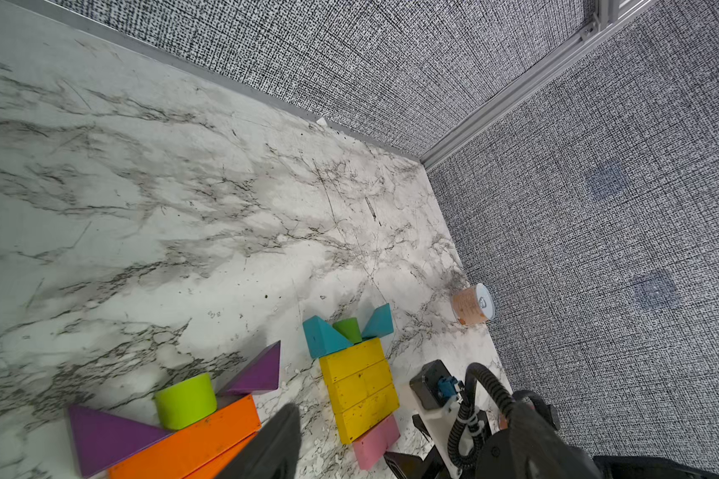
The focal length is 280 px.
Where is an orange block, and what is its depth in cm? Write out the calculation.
Position in the image: (163, 464)
Opposite edges: (175, 433), (195, 470)
Size in the image = sqrt((195 - 175)**2 + (470 - 433)**2) = 42 px
True size ~ 2.8 cm
Distance from the camera = focal length * true size / size in the image = 280 * 2.8 / 42 = 18.7 cm
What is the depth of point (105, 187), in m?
0.227
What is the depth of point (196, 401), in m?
0.210
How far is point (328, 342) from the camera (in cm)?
30.3
